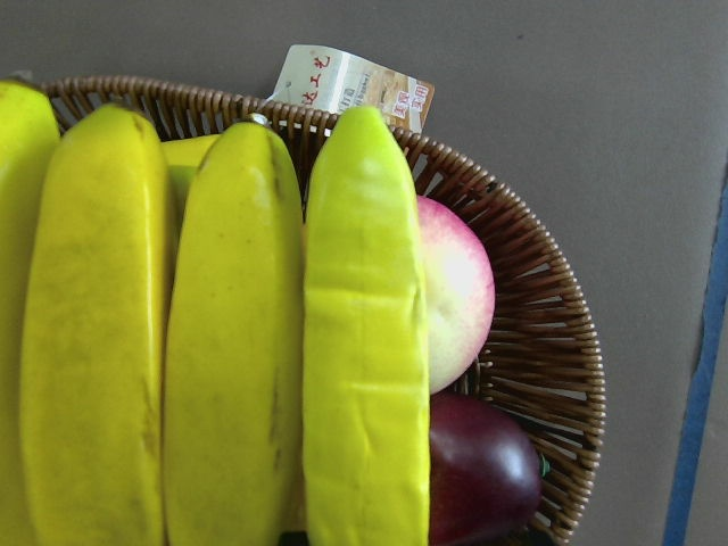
Prompt: quick check: point (615, 365) or point (394, 214) closer to cam?
Options: point (394, 214) | point (615, 365)
Response: point (394, 214)

Prompt: From the viewpoint of this shot, is point (290, 347) under 9 inches away?
Options: No | Yes
Response: Yes

Prompt: Range to point (298, 501)?
Options: 5.8 inches | 3.0 inches | 1.5 inches
Response: 5.8 inches

Prompt: From where this photo was taken, how far away is point (195, 231)?
Options: 24.6 inches | 5.9 inches | 50.1 inches | 12.0 inches
Response: 5.9 inches

Prompt: Tell me: point (336, 519) or point (565, 101), which is nearer the camera?
Options: point (565, 101) | point (336, 519)
Response: point (336, 519)

Prompt: What's the 3D distance point (290, 347) to point (565, 101)?
Options: 11.9 inches | 7.3 inches
Response: 7.3 inches

